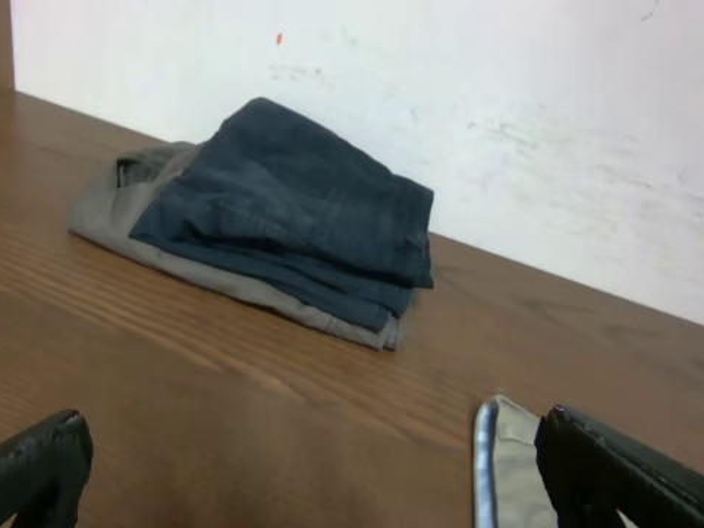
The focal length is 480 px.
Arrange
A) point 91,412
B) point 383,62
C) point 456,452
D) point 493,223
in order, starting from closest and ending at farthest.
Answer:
point 91,412, point 456,452, point 383,62, point 493,223

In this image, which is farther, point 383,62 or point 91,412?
point 383,62

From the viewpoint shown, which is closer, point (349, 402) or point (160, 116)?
point (349, 402)

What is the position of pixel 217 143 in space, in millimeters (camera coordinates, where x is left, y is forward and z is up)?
(120, 415, 107)

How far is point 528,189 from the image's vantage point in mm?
568

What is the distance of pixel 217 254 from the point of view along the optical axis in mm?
373

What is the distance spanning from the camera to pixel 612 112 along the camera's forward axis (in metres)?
0.517

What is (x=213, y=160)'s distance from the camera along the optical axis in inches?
15.73

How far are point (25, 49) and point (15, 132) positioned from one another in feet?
0.486

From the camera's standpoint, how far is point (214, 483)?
0.825 feet

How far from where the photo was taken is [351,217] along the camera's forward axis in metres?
0.425

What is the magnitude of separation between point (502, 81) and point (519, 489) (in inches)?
15.71

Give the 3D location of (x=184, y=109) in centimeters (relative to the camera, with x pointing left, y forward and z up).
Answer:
(21.3, 58.7, 19.6)

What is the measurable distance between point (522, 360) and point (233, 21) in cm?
47.1

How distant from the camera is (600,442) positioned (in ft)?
0.266

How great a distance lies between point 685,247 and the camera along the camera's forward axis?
0.574m

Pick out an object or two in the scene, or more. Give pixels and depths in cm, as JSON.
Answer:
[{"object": "white wall", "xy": [459, 88], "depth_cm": 52.7}]

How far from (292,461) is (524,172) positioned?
16.77 inches
